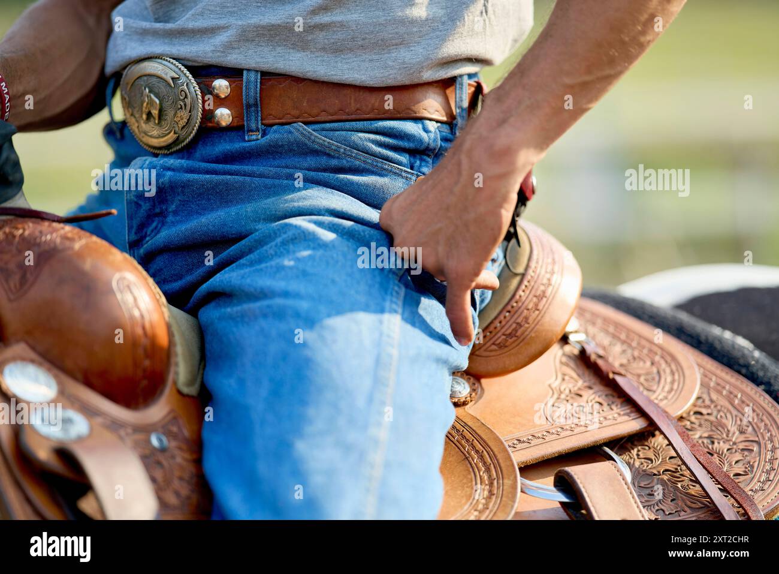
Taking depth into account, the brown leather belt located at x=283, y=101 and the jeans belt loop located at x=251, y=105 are 1.1 in apart.
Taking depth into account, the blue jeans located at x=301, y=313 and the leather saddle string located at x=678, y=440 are 16.1 in apart.
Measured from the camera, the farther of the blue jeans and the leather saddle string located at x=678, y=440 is the leather saddle string.
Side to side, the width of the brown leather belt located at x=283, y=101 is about 1.7 in.
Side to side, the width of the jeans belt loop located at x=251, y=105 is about 0.5 in.
